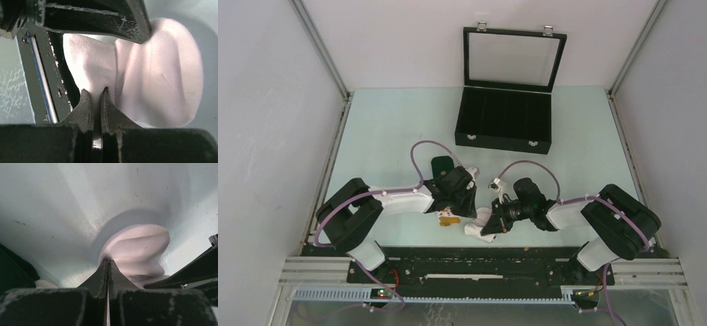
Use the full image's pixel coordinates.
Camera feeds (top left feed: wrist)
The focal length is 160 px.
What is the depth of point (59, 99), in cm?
23.8
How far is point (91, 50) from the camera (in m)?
0.14
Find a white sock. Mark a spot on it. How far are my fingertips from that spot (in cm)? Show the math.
Where the fingertips would meet: at (98, 92), depth ≈ 14.9 cm
White sock: at (156, 66), depth ≈ 11.9 cm
Ahead = object depth - fingertip depth = 11.9 - 14.9 = -3.0 cm
Right of the fingertips ≈ 4.4 cm
Down from the fingertips ≈ -2.3 cm
Distance = √(ahead² + right² + down²) = √((-3.0)² + 4.4² + (-2.3)²) = 5.8 cm
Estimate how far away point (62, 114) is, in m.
0.23
